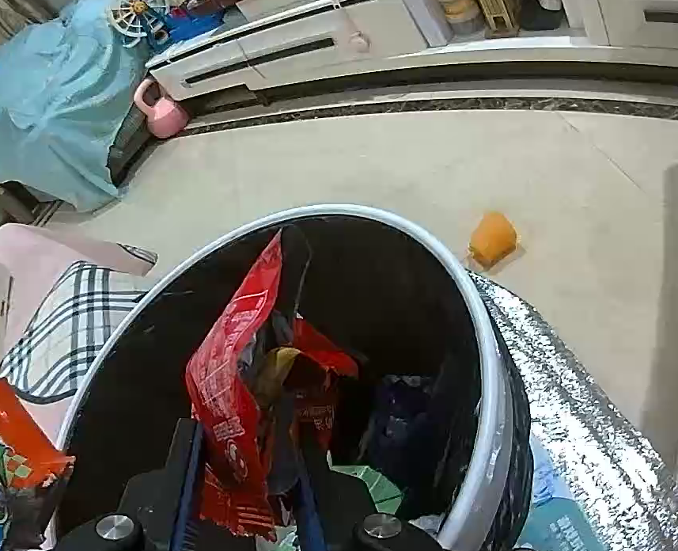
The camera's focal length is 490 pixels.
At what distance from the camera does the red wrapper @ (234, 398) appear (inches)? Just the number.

3.8

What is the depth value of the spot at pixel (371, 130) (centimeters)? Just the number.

117.9

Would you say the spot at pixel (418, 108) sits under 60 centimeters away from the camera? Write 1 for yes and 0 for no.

0

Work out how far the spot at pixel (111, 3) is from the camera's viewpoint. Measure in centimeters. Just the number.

148.4

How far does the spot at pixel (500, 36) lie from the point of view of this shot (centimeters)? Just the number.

97.2

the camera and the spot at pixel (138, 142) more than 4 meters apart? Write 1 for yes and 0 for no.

0

